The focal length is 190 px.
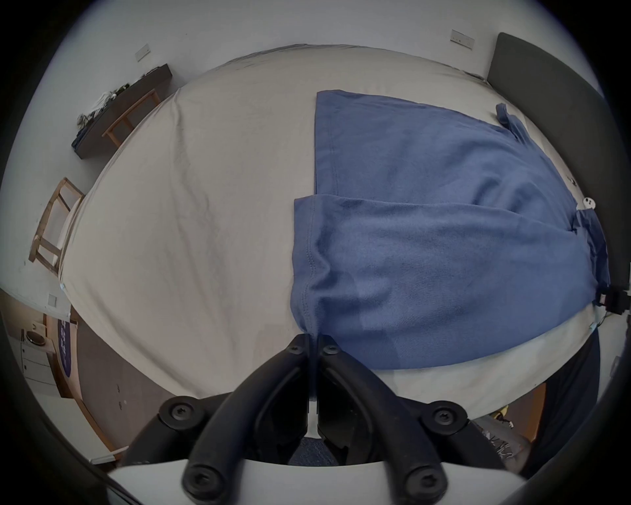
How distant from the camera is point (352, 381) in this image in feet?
0.196

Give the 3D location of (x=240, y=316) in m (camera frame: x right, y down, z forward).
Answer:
(-0.058, 0.048, 0.132)

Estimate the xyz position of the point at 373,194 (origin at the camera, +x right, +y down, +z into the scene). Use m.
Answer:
(0.054, -0.055, 0.166)

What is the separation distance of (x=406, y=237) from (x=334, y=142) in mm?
145

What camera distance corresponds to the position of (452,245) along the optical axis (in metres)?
0.136

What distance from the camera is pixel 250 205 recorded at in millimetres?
171

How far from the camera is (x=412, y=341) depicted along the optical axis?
11.6 cm

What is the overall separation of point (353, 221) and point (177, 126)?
0.479m

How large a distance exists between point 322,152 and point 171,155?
0.275 metres

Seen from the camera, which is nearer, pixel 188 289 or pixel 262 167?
pixel 188 289

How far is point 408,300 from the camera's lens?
124mm

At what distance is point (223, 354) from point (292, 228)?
0.118 m

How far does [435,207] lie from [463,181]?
74mm

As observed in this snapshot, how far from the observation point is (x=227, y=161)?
20.4 cm

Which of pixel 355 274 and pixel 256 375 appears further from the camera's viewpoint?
pixel 355 274

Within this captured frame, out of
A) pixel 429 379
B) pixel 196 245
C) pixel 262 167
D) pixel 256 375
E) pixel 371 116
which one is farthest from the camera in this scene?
pixel 371 116

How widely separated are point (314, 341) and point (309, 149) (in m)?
0.198

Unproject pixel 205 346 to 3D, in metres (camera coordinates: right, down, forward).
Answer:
(-0.089, 0.075, 0.123)

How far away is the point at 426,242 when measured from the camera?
0.139m

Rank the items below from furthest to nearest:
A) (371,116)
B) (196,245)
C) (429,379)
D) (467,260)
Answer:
(371,116)
(196,245)
(467,260)
(429,379)

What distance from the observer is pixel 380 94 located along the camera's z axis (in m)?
0.253

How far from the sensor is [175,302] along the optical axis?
13.8 cm
